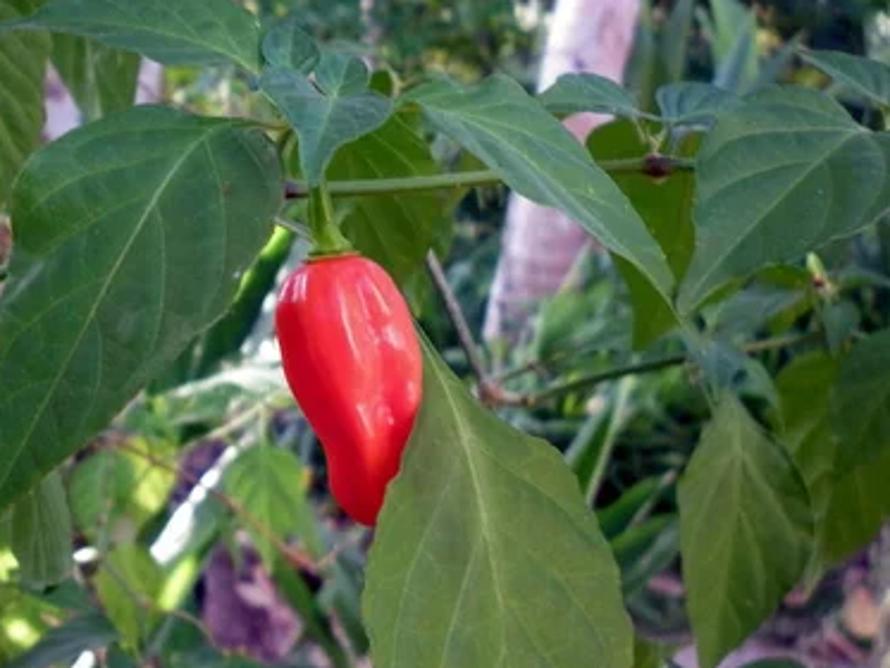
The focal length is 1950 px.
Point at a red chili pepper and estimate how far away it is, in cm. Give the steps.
Location: (351, 373)
Edge pixels: (332, 256), (375, 523)
Span in pixels = √((375 − 332)² + (523 − 256)²) = 270 px
Real span ≈ 4.7 cm
Distance from the camera = focal length × real span ÷ span in pixels = 1950 × 4.7 ÷ 270 = 33.9 cm
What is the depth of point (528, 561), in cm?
31.8
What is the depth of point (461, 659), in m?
0.311
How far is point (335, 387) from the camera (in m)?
0.339
